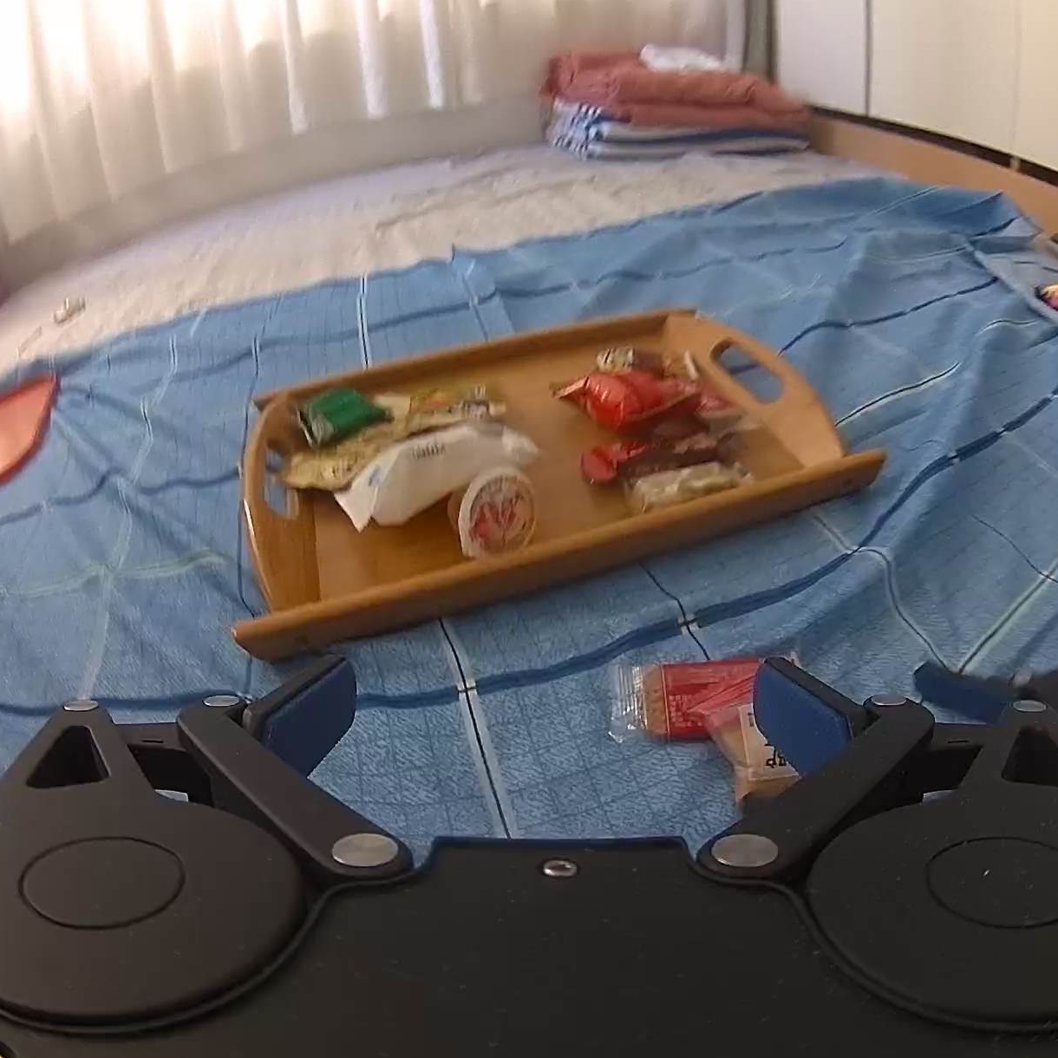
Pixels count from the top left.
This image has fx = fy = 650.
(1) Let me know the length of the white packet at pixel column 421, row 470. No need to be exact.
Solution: about 100 mm
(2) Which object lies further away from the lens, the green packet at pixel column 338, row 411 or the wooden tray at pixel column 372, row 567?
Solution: the green packet
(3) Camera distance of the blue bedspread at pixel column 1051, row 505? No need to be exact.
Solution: about 340 mm
